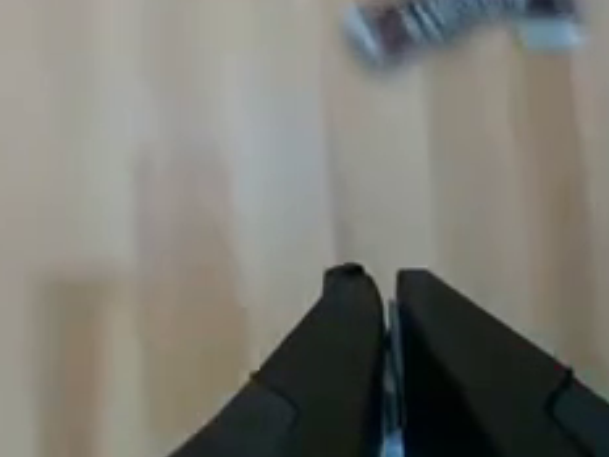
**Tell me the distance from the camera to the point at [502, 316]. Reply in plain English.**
0.397 m, roughly.

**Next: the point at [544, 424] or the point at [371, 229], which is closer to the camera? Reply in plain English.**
The point at [544, 424] is nearer.

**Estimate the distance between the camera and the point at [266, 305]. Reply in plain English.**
I'd estimate 0.373 m.

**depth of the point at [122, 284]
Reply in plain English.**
Depth: 0.360 m.

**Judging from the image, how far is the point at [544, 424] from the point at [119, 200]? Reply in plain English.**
Looks like 0.309 m.

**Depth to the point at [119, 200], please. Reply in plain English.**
Looks like 0.360 m.

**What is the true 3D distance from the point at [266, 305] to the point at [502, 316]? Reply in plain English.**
That's roughly 0.111 m.

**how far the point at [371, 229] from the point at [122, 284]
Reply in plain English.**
Straight line: 0.111 m.

